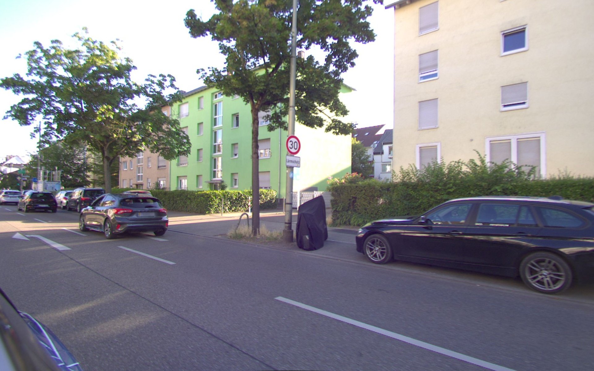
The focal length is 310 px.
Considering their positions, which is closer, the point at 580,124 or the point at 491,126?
the point at 580,124

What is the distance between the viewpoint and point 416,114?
17874 millimetres

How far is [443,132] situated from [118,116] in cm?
1840

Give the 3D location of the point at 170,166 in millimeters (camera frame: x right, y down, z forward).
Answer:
(-14611, -2082, 36879)

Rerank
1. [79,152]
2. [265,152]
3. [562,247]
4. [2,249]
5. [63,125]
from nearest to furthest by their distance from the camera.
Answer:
[562,247]
[2,249]
[63,125]
[265,152]
[79,152]

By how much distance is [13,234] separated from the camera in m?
9.88

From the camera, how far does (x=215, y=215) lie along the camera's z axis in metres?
18.4

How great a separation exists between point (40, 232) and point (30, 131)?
1455cm

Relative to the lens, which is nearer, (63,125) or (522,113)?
(522,113)

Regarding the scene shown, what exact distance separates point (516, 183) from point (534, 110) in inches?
336

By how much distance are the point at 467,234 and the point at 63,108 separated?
22487mm

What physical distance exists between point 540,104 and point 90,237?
1883cm

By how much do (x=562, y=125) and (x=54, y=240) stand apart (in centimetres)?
1966

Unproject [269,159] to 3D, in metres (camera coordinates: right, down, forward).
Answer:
(-1.95, -2.02, 25.65)

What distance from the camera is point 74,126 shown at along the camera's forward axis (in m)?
20.0

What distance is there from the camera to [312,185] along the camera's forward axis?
26.6m

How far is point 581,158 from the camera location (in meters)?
13.2

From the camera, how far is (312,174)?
87.5 feet

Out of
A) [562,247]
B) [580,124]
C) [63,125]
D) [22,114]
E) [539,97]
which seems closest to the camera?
[562,247]

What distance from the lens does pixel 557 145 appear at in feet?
45.0

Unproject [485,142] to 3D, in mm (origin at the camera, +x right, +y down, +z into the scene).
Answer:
(9721, -2048, 15540)

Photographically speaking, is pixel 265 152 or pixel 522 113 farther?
pixel 265 152

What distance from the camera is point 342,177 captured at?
30.2 m
